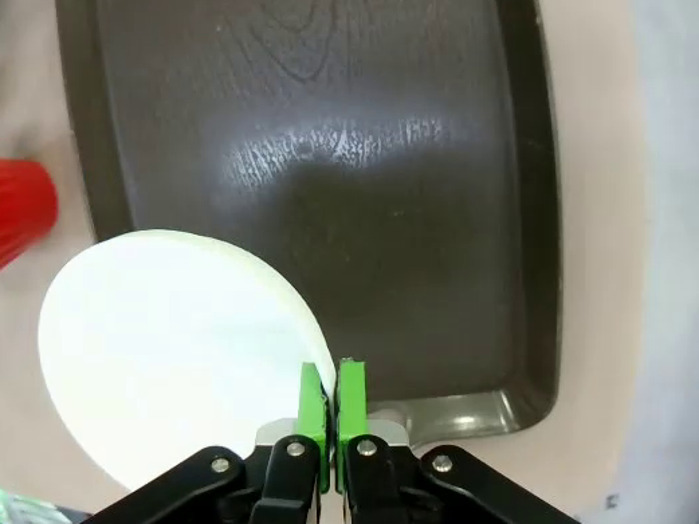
Operator: What distance is the surface at (163, 130) from the camera at (centimetres)? Digits only.
Robot: 28.6
Operator: What distance is the white bowl at pixel (172, 355) from the camera at (centimetres)? Digits only.
Robot: 16.8
Operator: What distance is the surface at (595, 471) from the camera at (centimetres)? Digits only.
Robot: 33.3
Operator: What distance is the surface at (558, 373) from the camera at (centimetres)? Digits only.
Robot: 28.4
Operator: What distance is the surface at (474, 161) from the camera at (centimetres)? Digits only.
Robot: 27.5
